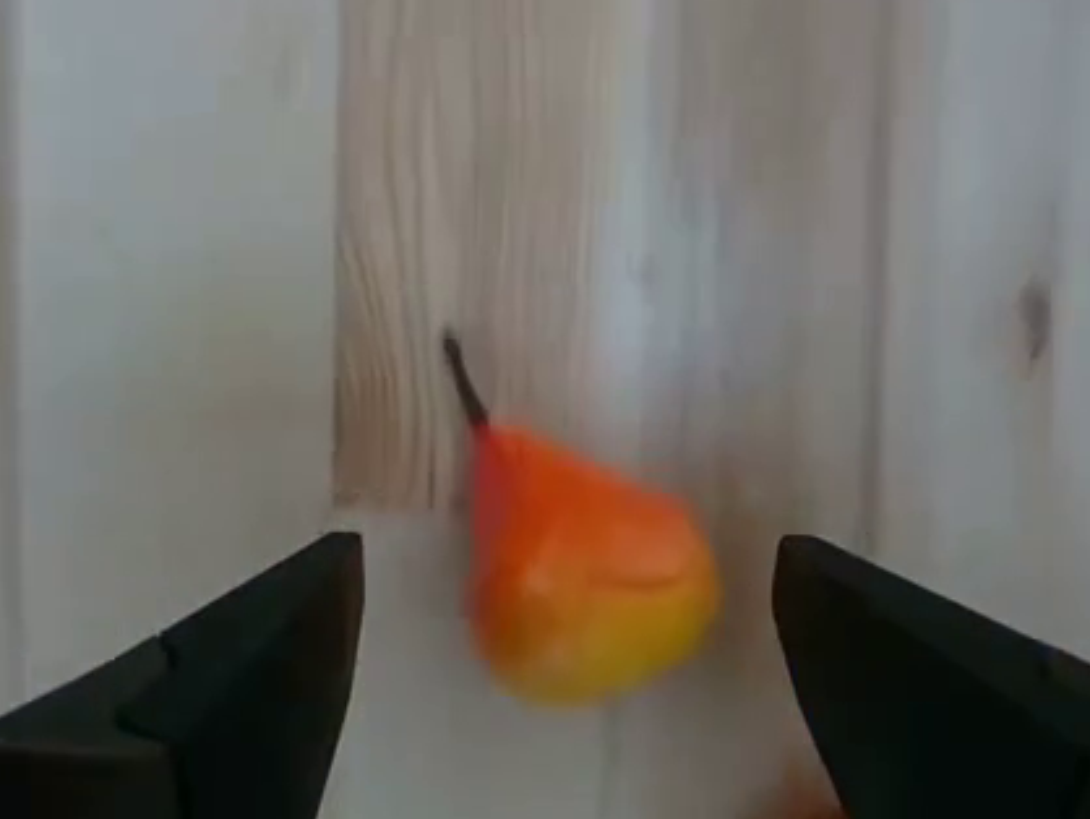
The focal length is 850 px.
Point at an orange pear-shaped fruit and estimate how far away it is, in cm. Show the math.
Position in the image: (598, 593)
Opposite edges: (472, 523), (677, 502)
Apparent size = sqrt((677 - 472)^2 + (523 - 502)^2) = 206 px
Real size ≈ 2.6 cm
Depth = focal length * real size / apparent size = 850 * 2.6 / 206 = 10.7 cm
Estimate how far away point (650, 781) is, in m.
0.12
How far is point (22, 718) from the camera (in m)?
0.06
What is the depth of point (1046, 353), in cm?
12.5
